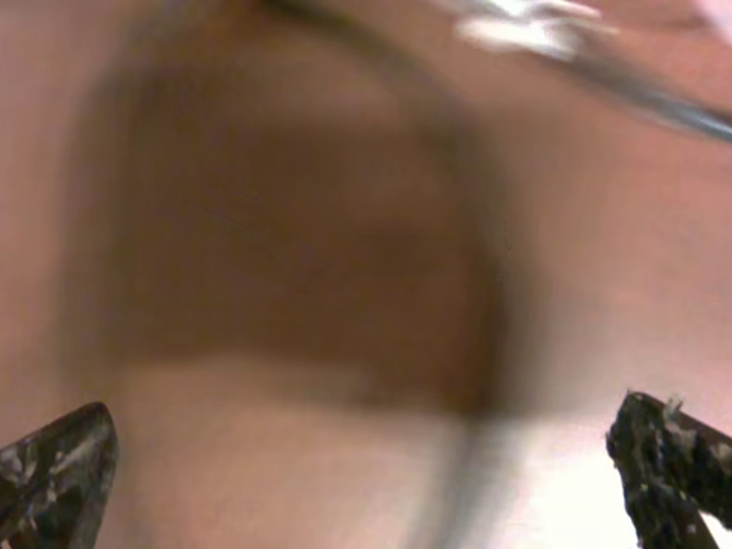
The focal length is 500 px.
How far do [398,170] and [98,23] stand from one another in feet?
0.353

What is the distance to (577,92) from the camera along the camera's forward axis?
0.448ft

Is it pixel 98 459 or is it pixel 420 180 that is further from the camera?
pixel 420 180

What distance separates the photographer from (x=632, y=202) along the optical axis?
0.133 meters

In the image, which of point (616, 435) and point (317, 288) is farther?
point (317, 288)

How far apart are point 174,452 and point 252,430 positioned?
0.025 meters

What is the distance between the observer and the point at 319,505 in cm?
14.1

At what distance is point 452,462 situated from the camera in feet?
0.451

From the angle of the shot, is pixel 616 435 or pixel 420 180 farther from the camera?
pixel 420 180

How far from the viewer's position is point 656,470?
0.273 feet

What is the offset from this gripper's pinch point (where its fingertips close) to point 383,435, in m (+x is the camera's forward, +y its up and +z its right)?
(0.045, -0.011, 0.007)

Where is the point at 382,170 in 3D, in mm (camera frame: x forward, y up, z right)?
(142, 30, 4)

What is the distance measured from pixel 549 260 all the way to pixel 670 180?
37mm

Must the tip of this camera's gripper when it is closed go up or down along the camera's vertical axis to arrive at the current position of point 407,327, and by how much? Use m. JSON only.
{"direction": "up", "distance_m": 0.020}

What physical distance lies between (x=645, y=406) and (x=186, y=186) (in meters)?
0.130

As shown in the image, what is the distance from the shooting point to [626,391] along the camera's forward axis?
13.3 cm

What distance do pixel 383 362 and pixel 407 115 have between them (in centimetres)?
7.1

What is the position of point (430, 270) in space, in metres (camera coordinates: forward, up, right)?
(0.140, 0.001, 0.018)

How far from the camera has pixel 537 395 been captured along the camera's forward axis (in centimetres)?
13.5

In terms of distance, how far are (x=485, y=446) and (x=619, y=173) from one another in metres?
0.083

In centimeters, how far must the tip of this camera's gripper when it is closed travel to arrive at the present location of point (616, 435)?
5.1

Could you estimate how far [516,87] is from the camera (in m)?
0.138

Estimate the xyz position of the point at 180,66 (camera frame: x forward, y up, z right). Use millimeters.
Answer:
(150, 64, -57)

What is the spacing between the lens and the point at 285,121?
0.477 ft

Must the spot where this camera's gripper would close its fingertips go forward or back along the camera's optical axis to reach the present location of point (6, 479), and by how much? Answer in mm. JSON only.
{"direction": "back", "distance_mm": 29}
